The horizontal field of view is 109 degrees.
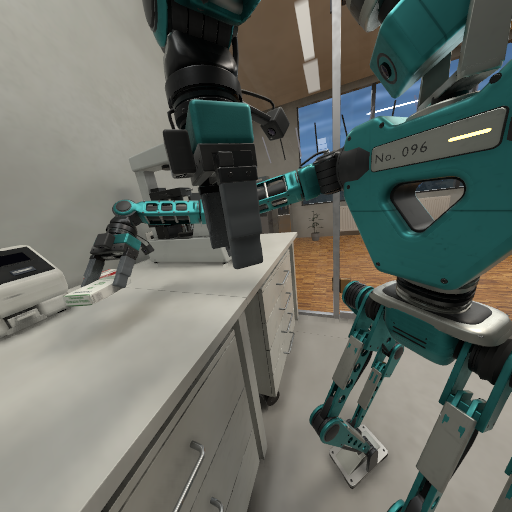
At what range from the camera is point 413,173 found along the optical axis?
294 millimetres

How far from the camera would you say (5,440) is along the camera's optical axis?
0.819ft

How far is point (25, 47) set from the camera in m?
0.703

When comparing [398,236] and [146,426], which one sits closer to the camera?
[146,426]

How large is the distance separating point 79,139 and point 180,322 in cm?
103.2

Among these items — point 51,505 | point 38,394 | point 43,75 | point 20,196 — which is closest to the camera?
point 51,505

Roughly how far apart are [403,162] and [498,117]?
9.8 cm

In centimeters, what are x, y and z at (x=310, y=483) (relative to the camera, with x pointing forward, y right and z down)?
(69.1, 20.6, 86.2)

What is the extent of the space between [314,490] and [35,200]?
5.052ft

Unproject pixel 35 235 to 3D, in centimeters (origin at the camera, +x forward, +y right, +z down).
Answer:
(72.2, -87.4, -8.1)

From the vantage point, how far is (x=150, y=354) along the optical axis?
1.209 feet

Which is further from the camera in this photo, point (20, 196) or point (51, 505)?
point (20, 196)

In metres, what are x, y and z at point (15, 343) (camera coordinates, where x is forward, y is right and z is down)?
(0.465, -0.614, 0.223)

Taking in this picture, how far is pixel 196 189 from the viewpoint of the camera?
1.602 meters

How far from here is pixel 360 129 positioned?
1.158ft

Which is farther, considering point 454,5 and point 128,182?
point 128,182

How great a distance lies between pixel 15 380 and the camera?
34.9 cm

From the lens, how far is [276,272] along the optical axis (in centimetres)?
91.9

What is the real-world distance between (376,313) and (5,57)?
1.510 meters

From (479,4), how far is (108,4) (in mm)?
1668

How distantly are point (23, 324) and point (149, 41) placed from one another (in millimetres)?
1736

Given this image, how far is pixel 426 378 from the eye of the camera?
99.8 cm

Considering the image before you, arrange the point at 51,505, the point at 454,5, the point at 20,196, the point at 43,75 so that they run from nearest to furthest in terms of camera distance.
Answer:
the point at 51,505, the point at 454,5, the point at 20,196, the point at 43,75
